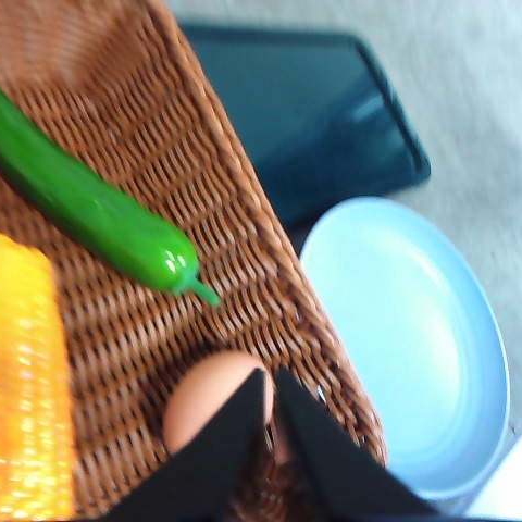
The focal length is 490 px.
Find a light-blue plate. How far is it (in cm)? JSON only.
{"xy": [407, 305], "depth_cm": 38.4}
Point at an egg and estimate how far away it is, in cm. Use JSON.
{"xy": [209, 385], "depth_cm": 21.7}
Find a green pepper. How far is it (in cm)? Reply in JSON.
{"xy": [95, 212], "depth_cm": 22.5}
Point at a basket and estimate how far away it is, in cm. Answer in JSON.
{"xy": [107, 75], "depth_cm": 27.7}
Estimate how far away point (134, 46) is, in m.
0.266
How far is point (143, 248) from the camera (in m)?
0.225
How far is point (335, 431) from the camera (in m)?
0.092
